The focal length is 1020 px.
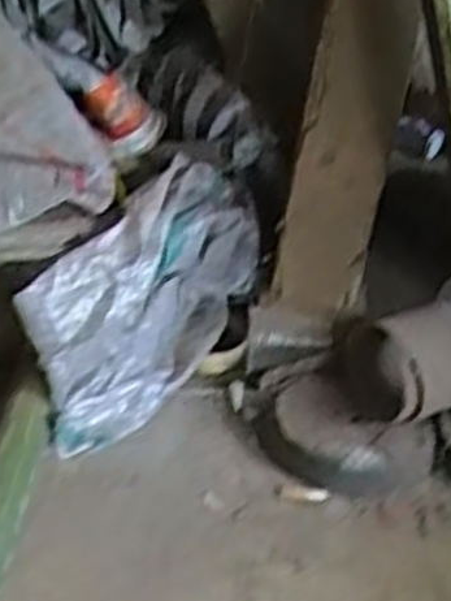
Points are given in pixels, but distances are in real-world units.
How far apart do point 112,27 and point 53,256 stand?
26.9 cm

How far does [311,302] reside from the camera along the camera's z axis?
1064mm

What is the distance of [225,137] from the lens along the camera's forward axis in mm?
1056

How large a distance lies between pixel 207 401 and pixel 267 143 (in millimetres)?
276

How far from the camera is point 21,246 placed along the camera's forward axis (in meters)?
0.909

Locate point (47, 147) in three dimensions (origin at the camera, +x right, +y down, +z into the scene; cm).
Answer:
(-14.6, -12.5, 83.5)

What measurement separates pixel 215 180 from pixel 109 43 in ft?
0.584

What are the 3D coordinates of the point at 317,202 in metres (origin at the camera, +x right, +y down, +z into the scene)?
(0.093, -0.099, 1.026)

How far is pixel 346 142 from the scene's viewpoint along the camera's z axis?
99.6cm

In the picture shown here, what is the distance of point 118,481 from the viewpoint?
3.008ft

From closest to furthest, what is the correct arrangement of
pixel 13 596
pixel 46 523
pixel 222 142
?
pixel 13 596 < pixel 46 523 < pixel 222 142

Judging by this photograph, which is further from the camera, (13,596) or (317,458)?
(317,458)

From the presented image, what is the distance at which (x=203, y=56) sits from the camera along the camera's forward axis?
1099mm

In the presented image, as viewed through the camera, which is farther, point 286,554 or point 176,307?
point 176,307

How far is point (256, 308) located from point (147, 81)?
11.95 inches

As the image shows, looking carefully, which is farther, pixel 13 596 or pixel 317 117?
pixel 317 117

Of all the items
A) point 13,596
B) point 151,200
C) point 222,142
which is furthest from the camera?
point 222,142

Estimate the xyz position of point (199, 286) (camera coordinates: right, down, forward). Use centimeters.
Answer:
(-2.7, -1.4, 106.5)

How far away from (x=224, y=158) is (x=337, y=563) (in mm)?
428

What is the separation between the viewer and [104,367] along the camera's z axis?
3.097 feet

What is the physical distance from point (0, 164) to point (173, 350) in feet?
0.902

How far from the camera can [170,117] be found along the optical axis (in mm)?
1090

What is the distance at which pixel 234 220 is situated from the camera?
1066 mm
